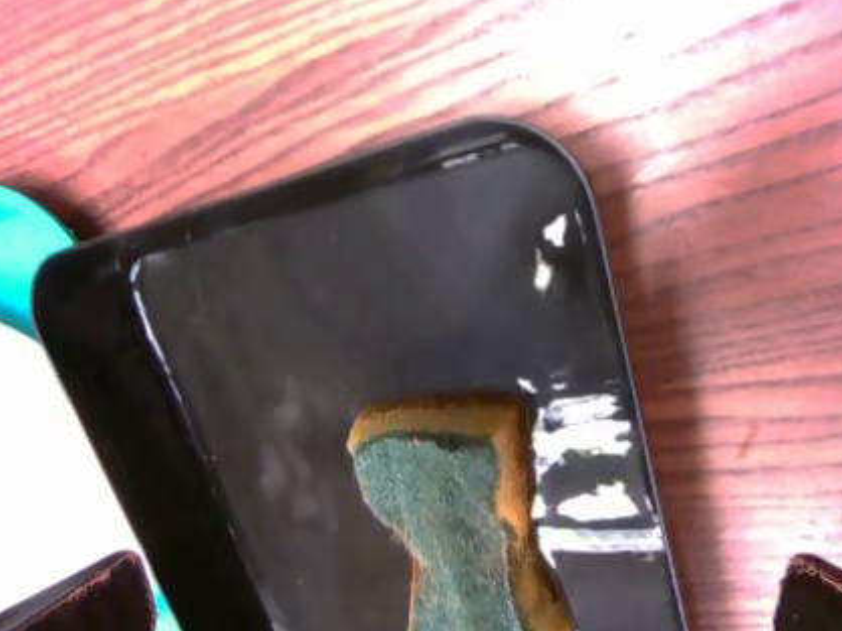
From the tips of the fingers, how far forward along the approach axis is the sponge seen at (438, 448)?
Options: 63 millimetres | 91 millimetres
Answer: 91 millimetres
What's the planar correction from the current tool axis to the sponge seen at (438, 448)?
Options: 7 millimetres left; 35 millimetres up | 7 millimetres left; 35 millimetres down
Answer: 7 millimetres left; 35 millimetres down
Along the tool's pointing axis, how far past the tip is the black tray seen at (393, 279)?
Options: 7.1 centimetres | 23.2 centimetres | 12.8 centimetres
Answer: 12.8 centimetres
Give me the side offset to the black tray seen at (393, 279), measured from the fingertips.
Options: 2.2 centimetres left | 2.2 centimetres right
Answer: 2.2 centimetres left
